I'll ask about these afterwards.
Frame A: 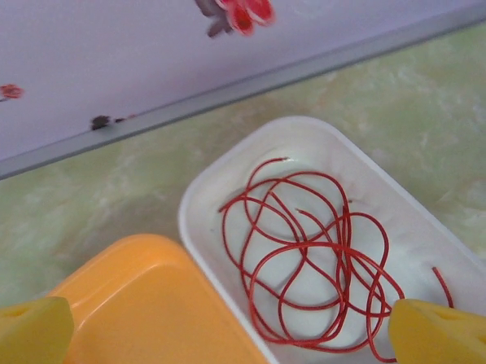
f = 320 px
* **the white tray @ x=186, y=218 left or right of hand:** Left.
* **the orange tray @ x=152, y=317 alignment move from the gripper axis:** Left 7 cm / down 18 cm.
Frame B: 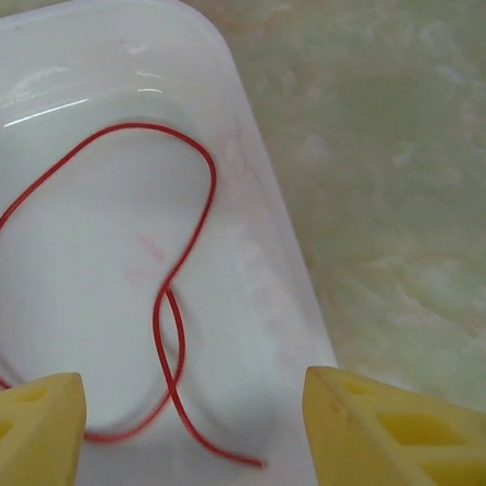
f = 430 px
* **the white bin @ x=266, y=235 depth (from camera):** 18 cm.
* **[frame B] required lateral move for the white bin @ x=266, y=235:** Right.
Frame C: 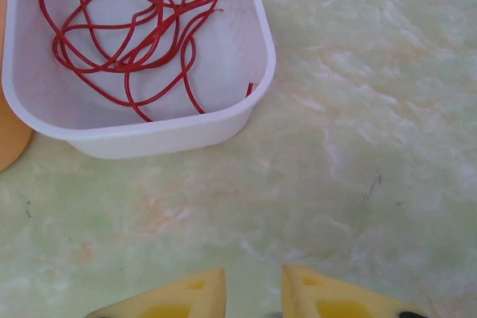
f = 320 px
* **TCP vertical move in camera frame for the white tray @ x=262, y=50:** Up.
